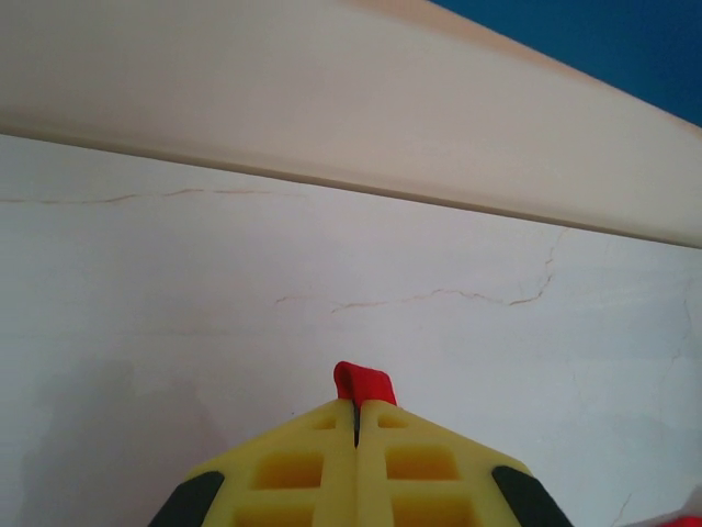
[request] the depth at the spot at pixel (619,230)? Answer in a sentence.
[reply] The camera is separated from the spot at pixel (619,230) by 40.0 centimetres.
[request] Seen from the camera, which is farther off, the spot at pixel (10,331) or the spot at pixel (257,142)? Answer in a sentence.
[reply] Given the spot at pixel (10,331) and the spot at pixel (257,142), the farther one from the lens is the spot at pixel (257,142).
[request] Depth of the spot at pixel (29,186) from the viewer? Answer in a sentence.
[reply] The distance between the camera and the spot at pixel (29,186) comes out to 17.7 centimetres.
